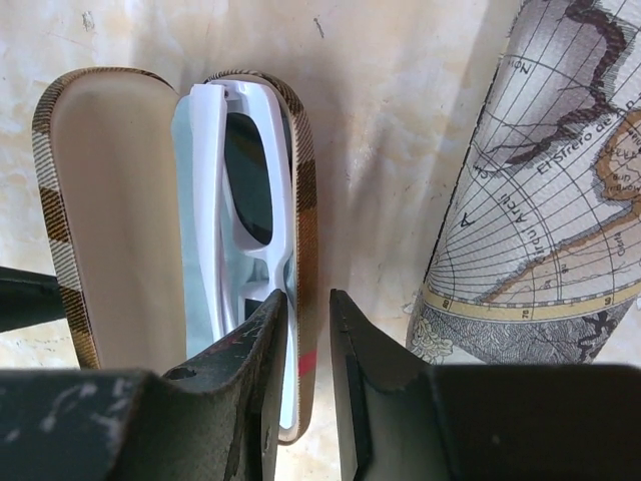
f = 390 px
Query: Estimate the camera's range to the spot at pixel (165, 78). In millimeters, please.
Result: 167
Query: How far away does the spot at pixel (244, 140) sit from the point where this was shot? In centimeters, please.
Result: 13.0
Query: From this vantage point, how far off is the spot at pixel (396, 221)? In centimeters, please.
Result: 16.1
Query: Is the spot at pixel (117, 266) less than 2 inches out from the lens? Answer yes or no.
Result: no
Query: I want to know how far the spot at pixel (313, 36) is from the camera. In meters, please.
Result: 0.145
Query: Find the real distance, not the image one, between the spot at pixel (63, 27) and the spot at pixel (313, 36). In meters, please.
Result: 0.117
